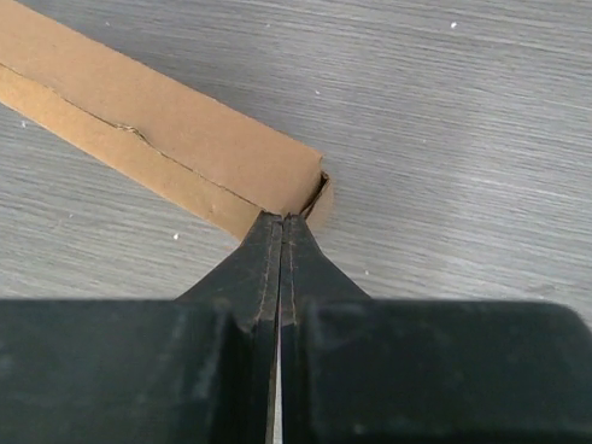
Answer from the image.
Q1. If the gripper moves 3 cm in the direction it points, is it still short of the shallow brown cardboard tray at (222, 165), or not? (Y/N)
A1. N

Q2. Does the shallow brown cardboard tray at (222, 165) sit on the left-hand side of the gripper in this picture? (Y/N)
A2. Y

